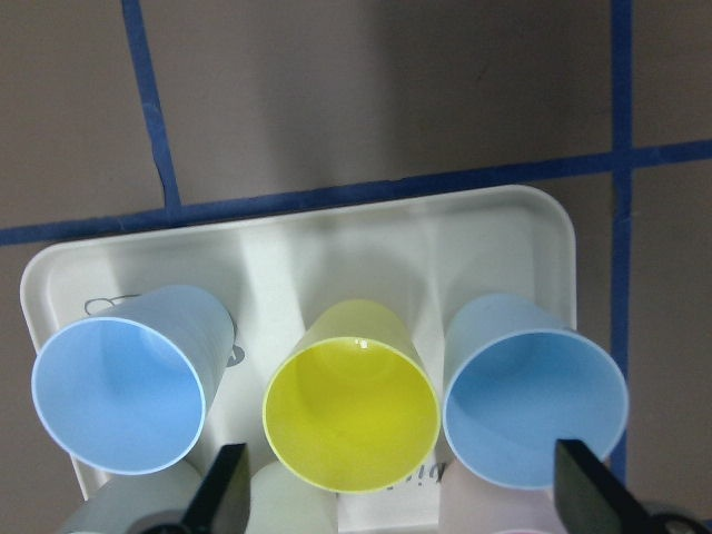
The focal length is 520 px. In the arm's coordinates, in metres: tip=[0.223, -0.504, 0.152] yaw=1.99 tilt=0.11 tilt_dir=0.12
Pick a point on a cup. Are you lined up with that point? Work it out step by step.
Cup: pixel (127, 377)
Going straight down, the gripper lands at: (391, 326)
Error right in the picture: about -0.136 m
Error up in the picture: about -0.017 m
Picture right, in the arm's axes = (cos(yaw), sin(yaw)) = (cos(1.99), sin(1.99)) = (-0.407, 0.913)
Picture up, in the arm's axes = (-sin(yaw), cos(yaw)) = (-0.913, -0.407)
Move = error right * picture right + error up * picture up = -0.136 * (-0.407, 0.913) + (-0.017) * (-0.913, -0.407) = (0.071, -0.117) m
New position = tip + move = (0.223, -0.504) + (0.071, -0.117) = (0.294, -0.621) m
Distance to move = sqrt(0.071^2 + (-0.117)^2) = 0.137 m
Lined up (within 0.02 m)? 0.137 >= 0.02, so no
